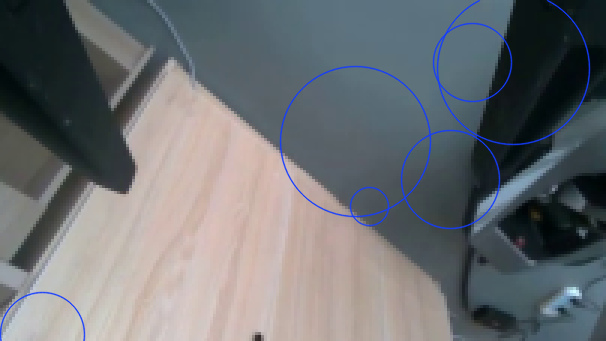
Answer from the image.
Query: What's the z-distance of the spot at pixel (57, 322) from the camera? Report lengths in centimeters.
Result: 63.8 cm
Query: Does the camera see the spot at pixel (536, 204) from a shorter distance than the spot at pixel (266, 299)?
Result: no
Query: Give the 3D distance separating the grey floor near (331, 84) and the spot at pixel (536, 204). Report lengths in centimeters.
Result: 61.4 cm
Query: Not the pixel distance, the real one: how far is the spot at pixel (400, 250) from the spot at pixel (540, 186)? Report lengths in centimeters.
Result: 56.3 cm
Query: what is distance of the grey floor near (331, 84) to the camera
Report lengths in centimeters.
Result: 108.7 cm
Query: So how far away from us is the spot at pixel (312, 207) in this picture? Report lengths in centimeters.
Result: 117.3 cm
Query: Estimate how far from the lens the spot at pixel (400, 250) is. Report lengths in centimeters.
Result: 144.5 cm
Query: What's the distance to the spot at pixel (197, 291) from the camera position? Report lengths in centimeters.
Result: 80.9 cm
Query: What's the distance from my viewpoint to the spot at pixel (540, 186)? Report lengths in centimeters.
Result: 98.6 cm
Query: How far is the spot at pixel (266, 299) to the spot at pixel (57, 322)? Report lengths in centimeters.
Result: 38.0 cm
